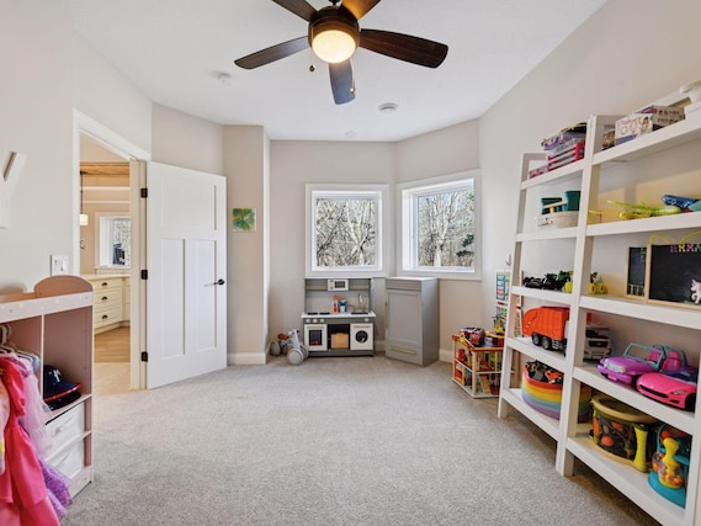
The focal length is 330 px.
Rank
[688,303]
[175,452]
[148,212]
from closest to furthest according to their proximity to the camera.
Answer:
1. [688,303]
2. [175,452]
3. [148,212]

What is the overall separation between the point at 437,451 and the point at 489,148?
2.82 m

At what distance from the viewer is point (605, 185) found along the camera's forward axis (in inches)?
79.0

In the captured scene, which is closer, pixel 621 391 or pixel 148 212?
pixel 621 391

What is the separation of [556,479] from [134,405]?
9.67 feet

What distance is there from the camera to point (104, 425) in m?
2.29

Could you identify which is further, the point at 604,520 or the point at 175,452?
the point at 175,452

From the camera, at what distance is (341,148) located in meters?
4.22

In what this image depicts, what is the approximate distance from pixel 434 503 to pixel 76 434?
183cm

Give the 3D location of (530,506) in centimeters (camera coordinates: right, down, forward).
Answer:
(84, 115, 160)

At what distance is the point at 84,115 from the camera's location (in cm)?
217

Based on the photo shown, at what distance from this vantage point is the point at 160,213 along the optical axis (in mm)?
3030

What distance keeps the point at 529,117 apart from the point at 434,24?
1191 mm

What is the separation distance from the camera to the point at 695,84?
4.44 ft

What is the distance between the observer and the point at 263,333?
3717 mm

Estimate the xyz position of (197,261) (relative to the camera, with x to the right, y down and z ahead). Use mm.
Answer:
(-1572, -11, 3328)

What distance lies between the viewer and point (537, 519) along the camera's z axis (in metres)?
1.52

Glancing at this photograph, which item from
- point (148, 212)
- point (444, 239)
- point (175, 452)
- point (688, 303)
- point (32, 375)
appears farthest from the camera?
point (444, 239)

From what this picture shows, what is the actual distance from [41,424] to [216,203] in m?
2.61

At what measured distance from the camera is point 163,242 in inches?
120

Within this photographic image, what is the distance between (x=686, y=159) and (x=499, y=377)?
6.56ft

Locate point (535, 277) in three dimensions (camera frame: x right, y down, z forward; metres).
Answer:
(1.43, 0.12, 2.64)

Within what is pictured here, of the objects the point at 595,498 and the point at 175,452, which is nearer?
the point at 595,498
